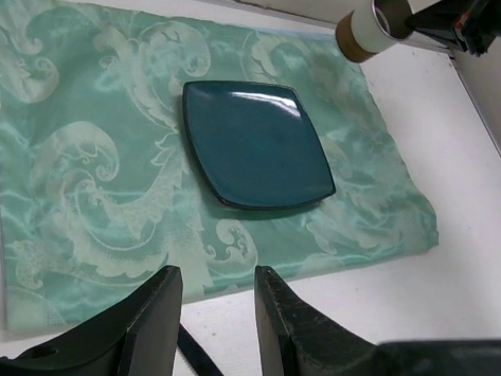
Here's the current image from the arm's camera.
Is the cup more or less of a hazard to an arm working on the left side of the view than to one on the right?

less

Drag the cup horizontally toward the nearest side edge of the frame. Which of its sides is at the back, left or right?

left

